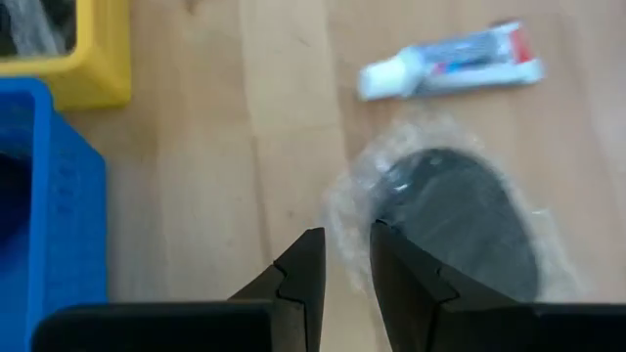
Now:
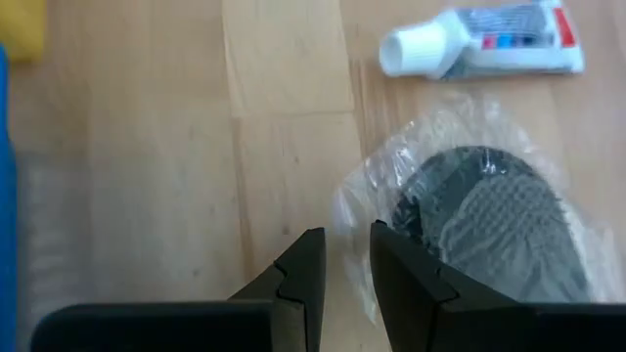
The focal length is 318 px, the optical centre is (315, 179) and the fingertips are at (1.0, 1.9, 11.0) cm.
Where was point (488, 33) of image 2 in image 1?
[441, 63]
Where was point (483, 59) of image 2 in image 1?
[439, 82]
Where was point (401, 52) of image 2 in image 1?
[370, 83]
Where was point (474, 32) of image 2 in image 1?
[429, 63]
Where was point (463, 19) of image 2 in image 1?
[420, 53]
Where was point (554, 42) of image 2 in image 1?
[506, 60]
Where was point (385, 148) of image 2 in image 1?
[365, 151]
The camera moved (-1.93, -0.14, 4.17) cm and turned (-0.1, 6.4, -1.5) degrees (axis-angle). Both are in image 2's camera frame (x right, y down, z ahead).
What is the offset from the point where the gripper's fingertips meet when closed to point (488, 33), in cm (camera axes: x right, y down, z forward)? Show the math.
Same point in image 1: (441, 63)
Lens distortion: small
Corrected for the turn = (441, 63) rotated by (0.1, -6.4, 1.5) degrees = (404, 69)
Parallax in x = 404 - 488 = -84 px
Pixels from centre = 404 - 315 = 89 px
Depth = (focal length · move right - pixels from centre · move ahead) / parallax = (318 · (-1.93) - 89 · 4.17) / (-84) = (-613.74 - 371.13) / (-84) = -984.87 / (-84) = 11.7 cm
Right of the camera = (x - centre x) · depth / focal length = (488 - 315) · 11.7 / 318 = 6.4 cm
Down from the camera = (y - centre y) · depth / focal length = (33 - 179) · 11.7 / 318 = -5.4 cm
From the fingertips = (right, down, depth) - fingertips = (6.4, -5.4, 11.7) - (1.0, 1.9, 11.0) = (5.4, -7.3, 0.7) cm
Between the fingers? no
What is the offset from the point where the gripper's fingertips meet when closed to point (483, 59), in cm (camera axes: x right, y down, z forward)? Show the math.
Same point in image 1: (439, 82)
Lens distortion: small
Corrected for the turn = (439, 82) rotated by (0.1, -6.4, 1.5) degrees = (402, 88)
Parallax in x = 402 - 483 = -81 px
Pixels from centre = 402 - 315 = 87 px
Depth = (focal length · move right - pixels from centre · move ahead) / parallax = (318 · (-1.93) - 87 · 4.17) / (-81) = (-613.74 - 362.79) / (-81) = -976.53 / (-81) = 12.1 cm
Right of the camera = (x - centre x) · depth / focal length = (483 - 315) · 12.1 / 318 = 6.4 cm
Down from the camera = (y - centre y) · depth / focal length = (59 - 179) · 12.1 / 318 = -4.6 cm
From the fingertips = (right, down, depth) - fingertips = (6.4, -4.6, 12.1) - (1.0, 1.9, 11.0) = (5.4, -6.5, 1.1) cm
Between the fingers? no
